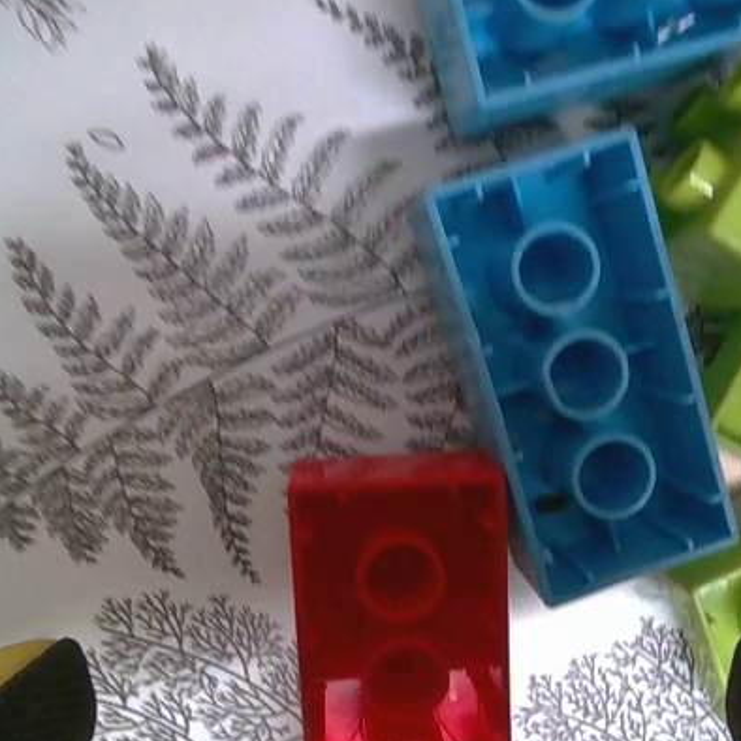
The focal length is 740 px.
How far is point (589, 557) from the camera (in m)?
0.116
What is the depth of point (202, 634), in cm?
12.8
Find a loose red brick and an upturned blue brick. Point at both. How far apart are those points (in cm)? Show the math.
Loose red brick: pixel (397, 687), depth ~ 11.1 cm
Upturned blue brick: pixel (576, 375), depth ~ 11.3 cm
Difference across the image ~ 5.5 cm
Depth difference = 11.3 - 11.1 = 0.2 cm
Total distance = sqrt(difference across the image**2 + depth difference**2) = sqrt(5.5**2 + 0.2**2) = 5.5 cm
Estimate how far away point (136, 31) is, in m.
0.116
